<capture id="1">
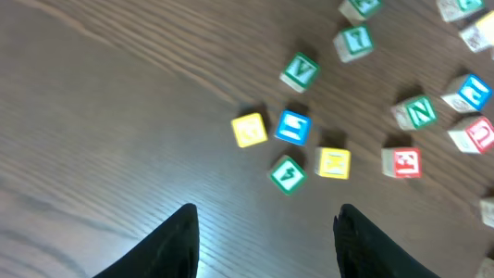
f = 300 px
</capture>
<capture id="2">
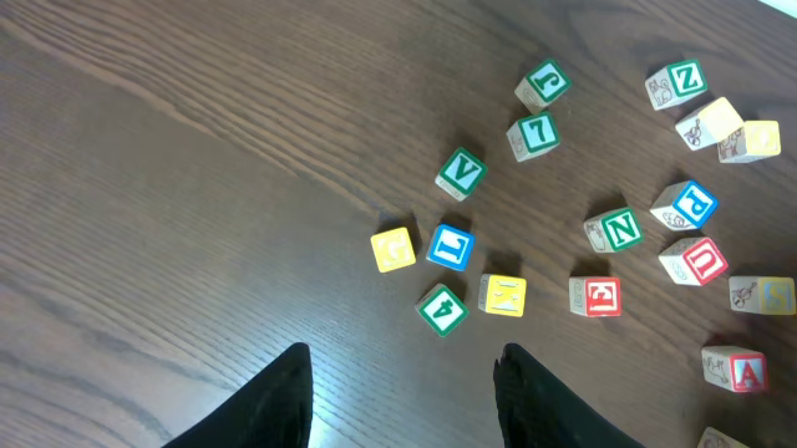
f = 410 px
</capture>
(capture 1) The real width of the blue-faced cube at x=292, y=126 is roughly three centimetres.
